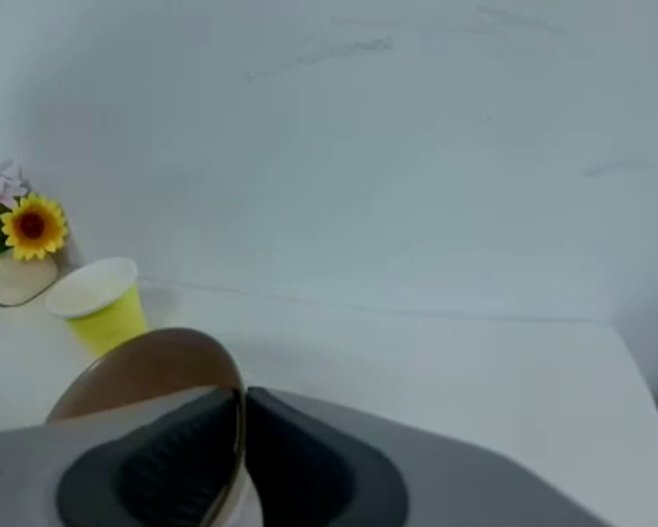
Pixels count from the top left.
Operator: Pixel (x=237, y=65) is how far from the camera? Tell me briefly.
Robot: 160 mm.
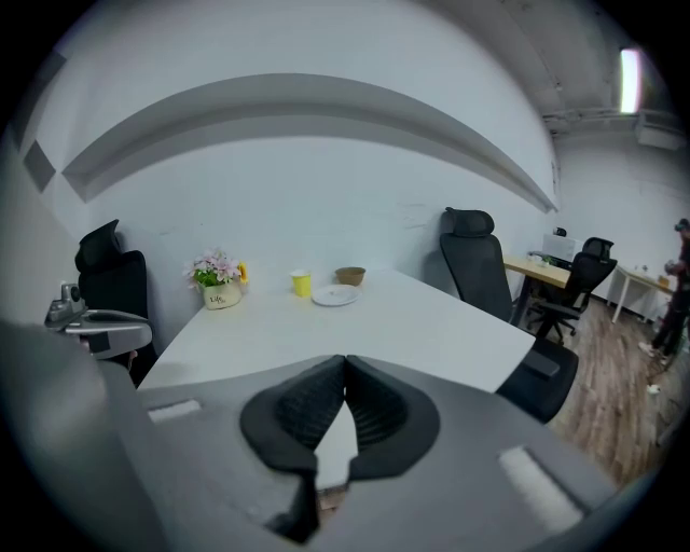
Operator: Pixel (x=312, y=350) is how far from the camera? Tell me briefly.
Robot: 294 mm.
